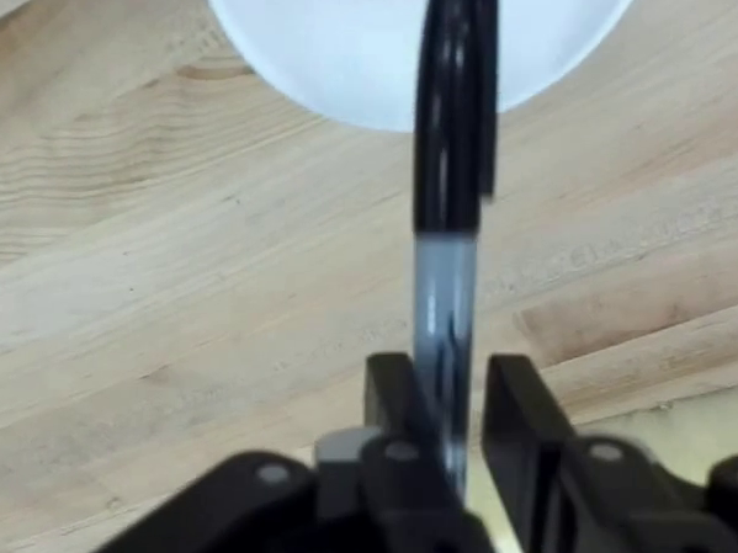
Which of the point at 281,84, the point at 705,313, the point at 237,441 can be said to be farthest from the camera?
the point at 237,441

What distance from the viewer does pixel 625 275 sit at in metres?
0.39

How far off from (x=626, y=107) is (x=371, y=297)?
0.12m

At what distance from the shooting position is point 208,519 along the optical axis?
107 mm

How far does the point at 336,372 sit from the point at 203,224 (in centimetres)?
10.6

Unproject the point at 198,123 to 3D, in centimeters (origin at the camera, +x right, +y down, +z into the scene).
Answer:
(-6.1, -5.4, 32.1)

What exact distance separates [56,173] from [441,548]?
0.27m

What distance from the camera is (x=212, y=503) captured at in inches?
4.36

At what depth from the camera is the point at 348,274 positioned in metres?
0.38

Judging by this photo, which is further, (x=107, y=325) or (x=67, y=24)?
(x=107, y=325)

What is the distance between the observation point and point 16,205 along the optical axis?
13.25 inches

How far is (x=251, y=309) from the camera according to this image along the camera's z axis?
386 millimetres

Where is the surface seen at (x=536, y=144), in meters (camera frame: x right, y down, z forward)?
(0.061, -0.048, 0.343)

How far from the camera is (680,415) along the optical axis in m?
0.45

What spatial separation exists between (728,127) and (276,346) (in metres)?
0.20

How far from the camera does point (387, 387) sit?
152 millimetres

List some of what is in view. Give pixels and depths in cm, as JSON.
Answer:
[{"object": "pen", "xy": [445, 125], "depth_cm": 15.3}]

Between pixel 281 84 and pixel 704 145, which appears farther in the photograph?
pixel 704 145
